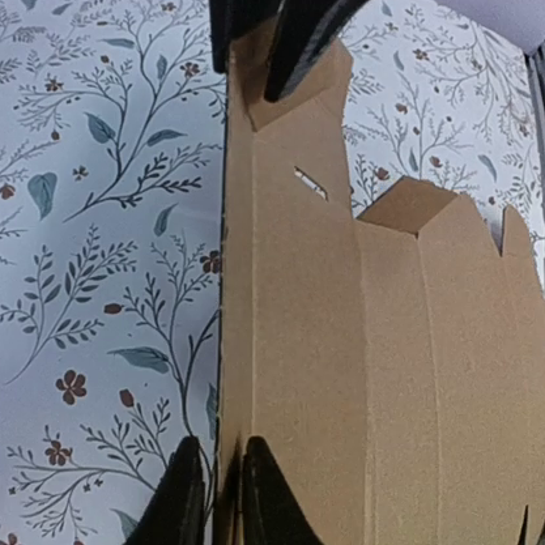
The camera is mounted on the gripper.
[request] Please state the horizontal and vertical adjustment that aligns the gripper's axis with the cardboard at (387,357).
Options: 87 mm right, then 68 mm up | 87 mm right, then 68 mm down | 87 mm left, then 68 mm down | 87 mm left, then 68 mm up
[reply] 87 mm right, then 68 mm down
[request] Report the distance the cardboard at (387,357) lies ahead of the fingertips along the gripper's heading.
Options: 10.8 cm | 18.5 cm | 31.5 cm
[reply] 10.8 cm
